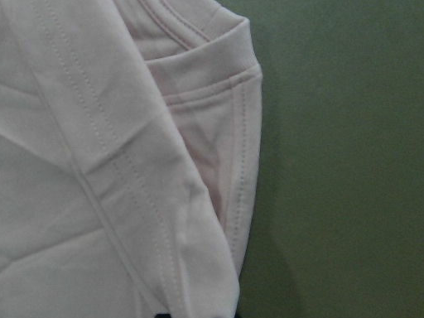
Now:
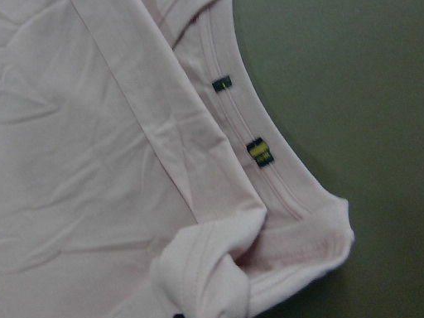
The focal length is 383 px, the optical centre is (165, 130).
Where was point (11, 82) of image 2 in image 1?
out of view
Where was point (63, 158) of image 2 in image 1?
out of view
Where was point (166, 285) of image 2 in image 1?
out of view
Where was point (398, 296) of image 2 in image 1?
out of view
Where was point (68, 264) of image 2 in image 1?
out of view
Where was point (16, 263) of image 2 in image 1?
out of view
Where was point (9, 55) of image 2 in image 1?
out of view
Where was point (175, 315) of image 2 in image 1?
out of view
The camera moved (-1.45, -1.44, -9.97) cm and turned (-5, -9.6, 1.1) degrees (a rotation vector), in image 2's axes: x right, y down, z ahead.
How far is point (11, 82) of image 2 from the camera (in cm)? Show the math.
Match in image 1: out of view, so can't triangulate
Estimated depth ≈ 29.4 cm
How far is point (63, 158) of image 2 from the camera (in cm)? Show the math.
Match in image 1: out of view, so can't triangulate
Estimated depth ≈ 28.4 cm
